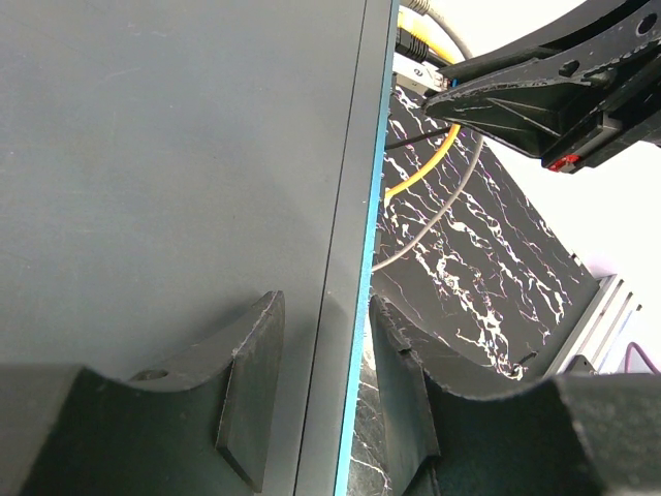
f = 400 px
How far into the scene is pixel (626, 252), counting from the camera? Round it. From the viewpoint of this photo, pixel (626, 252) is 29 inches away.
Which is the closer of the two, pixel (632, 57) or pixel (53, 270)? Between pixel (632, 57) and pixel (53, 270), the lens is nearest to pixel (53, 270).
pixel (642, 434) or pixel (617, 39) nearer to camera Of pixel (617, 39) and pixel (642, 434), the one nearer the lens is pixel (642, 434).
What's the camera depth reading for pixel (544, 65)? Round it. Seen from the camera, pixel (544, 65) lies at a depth of 8 inches.
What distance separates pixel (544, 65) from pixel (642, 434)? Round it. Pixel (544, 65) and pixel (642, 434) sit about 9 inches from each other.
